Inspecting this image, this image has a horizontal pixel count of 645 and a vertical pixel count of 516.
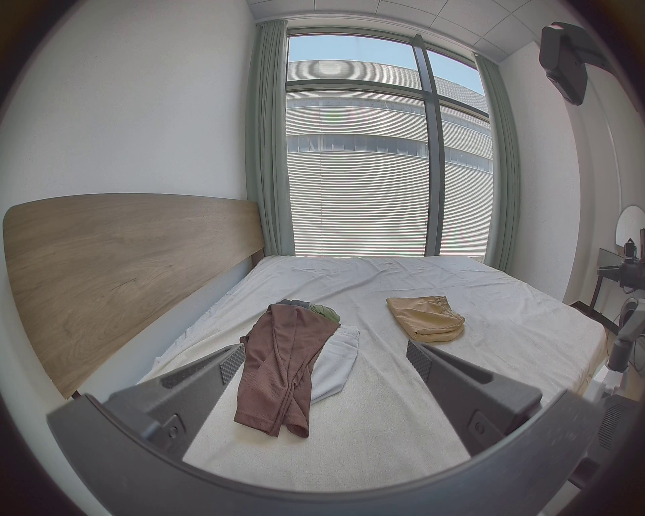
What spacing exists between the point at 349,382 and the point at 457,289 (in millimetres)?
808

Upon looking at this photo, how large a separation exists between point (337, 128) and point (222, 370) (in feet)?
5.82

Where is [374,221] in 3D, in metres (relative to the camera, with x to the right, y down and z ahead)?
(0.479, -0.344, 1.538)

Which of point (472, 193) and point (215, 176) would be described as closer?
point (215, 176)

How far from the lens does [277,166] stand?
4.114 ft

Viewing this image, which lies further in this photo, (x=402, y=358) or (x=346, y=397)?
(x=402, y=358)

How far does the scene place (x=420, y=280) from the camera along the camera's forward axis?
3.125ft

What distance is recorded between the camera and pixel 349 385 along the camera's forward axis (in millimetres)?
365

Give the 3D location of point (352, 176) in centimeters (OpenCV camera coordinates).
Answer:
(26.7, -73.0, 144.1)

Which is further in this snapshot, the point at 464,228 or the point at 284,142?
the point at 464,228

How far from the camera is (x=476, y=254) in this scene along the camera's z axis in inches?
59.84

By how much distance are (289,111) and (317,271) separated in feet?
4.86

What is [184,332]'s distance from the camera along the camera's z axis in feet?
1.73

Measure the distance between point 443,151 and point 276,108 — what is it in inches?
59.85

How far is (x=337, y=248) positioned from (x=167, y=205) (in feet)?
4.30

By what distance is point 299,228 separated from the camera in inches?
60.56

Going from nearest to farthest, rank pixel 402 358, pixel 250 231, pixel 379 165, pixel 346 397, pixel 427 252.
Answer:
1. pixel 346 397
2. pixel 402 358
3. pixel 250 231
4. pixel 379 165
5. pixel 427 252

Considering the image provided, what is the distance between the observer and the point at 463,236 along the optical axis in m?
1.48

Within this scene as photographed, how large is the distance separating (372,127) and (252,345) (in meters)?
1.82

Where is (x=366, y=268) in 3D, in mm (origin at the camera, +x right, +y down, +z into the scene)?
(304, 66, 1191)

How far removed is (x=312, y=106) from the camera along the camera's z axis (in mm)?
1284

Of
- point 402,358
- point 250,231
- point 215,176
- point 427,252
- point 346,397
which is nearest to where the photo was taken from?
point 346,397

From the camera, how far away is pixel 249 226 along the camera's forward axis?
120.3 cm
